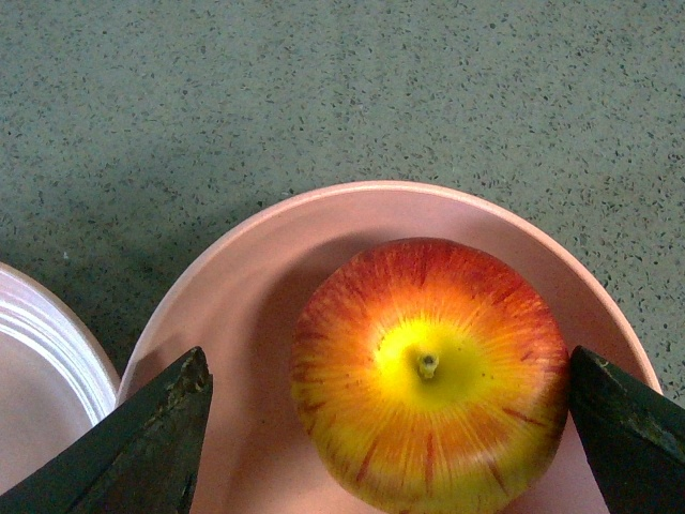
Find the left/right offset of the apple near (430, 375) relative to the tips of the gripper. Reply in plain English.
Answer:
For the fingers to line up with the apple near (430, 375), the hand should shift 0.010 m right.
